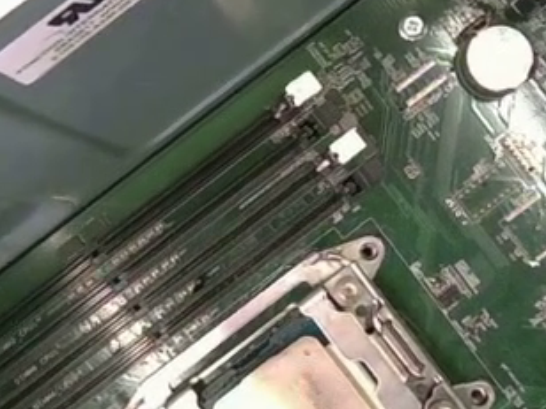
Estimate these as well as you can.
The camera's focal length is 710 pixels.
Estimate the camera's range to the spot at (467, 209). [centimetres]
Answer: roughly 21.4 cm
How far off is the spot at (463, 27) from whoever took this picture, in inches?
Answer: roughly 8.5 in
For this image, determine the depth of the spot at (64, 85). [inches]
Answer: roughly 4.9 in
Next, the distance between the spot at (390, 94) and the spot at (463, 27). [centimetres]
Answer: roughly 3.1 cm
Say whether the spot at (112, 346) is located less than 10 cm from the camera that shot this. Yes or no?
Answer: no
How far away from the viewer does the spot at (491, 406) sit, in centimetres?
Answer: roughly 21.3 cm
